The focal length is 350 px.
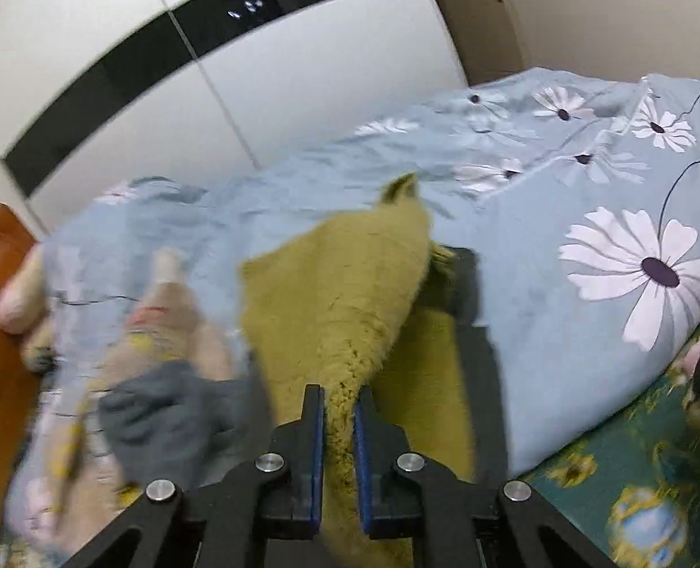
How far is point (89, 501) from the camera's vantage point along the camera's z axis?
0.912 ft

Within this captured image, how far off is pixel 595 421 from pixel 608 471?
0.046 metres

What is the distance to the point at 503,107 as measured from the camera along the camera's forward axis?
730 mm

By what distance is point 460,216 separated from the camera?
47.3 centimetres

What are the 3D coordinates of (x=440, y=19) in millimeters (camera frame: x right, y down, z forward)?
(390, -1119, 1130)

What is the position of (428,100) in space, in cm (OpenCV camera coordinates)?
(24.6, -57.1, 96.6)

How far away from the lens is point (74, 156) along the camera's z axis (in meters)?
1.074

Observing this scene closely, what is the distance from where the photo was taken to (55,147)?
102.5 centimetres

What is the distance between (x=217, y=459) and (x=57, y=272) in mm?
687

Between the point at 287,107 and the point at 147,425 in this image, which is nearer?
the point at 147,425

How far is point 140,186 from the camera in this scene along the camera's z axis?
0.822m

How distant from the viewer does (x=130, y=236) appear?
670mm

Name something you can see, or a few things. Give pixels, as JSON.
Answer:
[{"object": "olive garment", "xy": [335, 285]}]

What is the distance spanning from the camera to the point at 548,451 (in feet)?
0.738

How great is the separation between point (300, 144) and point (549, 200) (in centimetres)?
110.3

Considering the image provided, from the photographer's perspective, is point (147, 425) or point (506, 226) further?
point (506, 226)

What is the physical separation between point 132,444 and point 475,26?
10.329ft

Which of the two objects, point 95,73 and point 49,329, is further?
point 95,73
